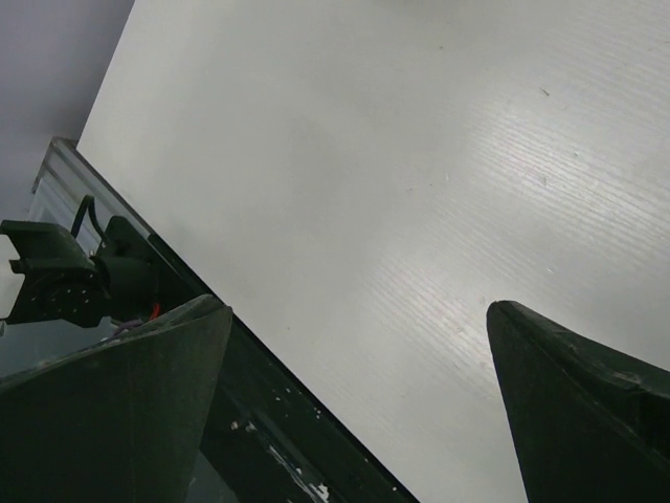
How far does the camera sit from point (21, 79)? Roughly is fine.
Approximately 23 in.
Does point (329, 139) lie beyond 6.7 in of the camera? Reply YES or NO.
YES.
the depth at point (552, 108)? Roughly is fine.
Approximately 12 in.
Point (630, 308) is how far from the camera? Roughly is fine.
Approximately 11 in.
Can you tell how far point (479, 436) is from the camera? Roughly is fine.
Approximately 13 in.
